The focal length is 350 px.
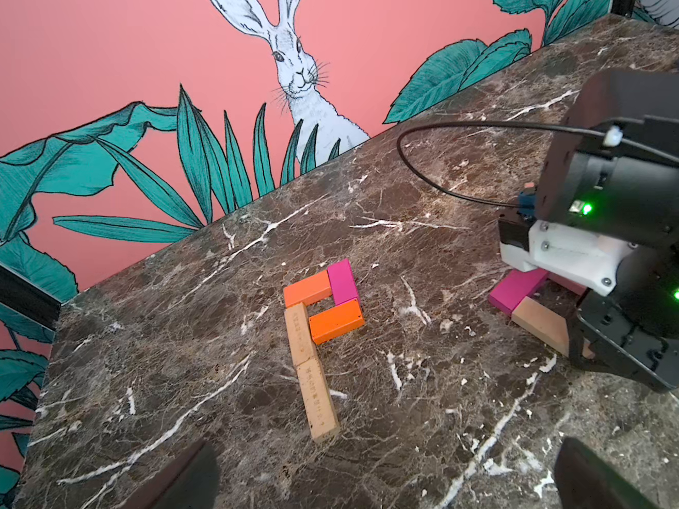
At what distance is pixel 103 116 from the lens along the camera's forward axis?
0.524 metres

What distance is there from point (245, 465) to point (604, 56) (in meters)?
0.777

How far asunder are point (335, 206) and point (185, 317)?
0.837 feet

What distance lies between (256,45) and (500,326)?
1.621ft

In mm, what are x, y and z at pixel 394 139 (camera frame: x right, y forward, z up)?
(100, 602, 188)

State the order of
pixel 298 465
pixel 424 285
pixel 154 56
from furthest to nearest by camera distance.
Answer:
pixel 154 56 → pixel 424 285 → pixel 298 465

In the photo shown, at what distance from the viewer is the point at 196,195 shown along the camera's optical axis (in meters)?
0.623

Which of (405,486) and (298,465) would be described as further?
(298,465)

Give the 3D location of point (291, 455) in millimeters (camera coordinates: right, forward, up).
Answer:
(-44, 335, -179)

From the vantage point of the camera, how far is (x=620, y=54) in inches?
21.23

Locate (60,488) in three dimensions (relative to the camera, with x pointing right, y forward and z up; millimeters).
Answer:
(-291, 405, -233)

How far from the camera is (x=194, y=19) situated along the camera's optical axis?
0.496 metres

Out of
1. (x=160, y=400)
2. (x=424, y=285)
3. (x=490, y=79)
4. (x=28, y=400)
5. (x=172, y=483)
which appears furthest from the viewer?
(x=490, y=79)

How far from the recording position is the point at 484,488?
26.2cm

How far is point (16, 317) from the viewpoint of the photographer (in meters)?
0.600

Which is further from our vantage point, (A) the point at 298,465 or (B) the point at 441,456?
(A) the point at 298,465

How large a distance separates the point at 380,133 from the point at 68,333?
0.587 m

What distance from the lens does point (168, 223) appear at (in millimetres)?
633

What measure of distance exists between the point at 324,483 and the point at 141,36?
543 mm

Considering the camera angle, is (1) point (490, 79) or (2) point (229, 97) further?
(1) point (490, 79)

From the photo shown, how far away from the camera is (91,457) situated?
415 mm

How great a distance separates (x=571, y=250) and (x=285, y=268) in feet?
1.182

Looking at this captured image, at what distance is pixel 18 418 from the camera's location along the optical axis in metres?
0.526
